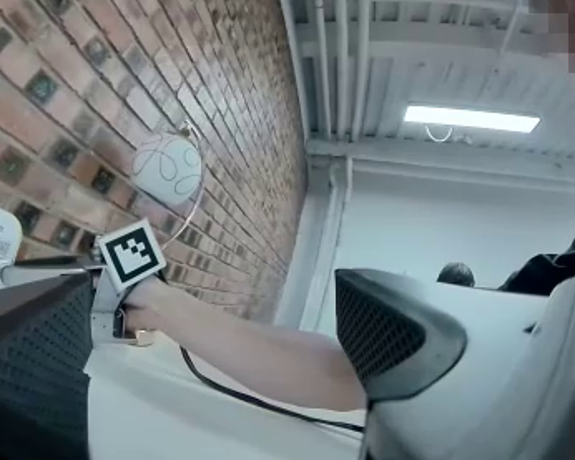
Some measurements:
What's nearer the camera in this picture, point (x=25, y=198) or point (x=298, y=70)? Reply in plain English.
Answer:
The nearer to the camera, of point (x=25, y=198) and point (x=298, y=70), is point (x=25, y=198).
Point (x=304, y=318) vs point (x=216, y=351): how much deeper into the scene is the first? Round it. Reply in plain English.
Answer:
The depth gap between point (x=216, y=351) and the farther point (x=304, y=318) is 2.5 meters.
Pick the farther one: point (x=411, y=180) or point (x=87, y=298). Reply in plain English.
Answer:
Seen from the camera, of point (x=411, y=180) and point (x=87, y=298) the further one is point (x=411, y=180).
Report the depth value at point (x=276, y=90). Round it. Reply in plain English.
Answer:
The estimated depth of point (x=276, y=90) from the camera is 1.3 meters.
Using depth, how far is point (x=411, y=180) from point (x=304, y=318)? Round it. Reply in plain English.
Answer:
The distance from point (x=411, y=180) to point (x=304, y=318) is 2.0 meters.
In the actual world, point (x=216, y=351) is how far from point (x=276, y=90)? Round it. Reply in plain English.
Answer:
A string stretched from point (x=216, y=351) to point (x=276, y=90) would measure 1.4 meters.
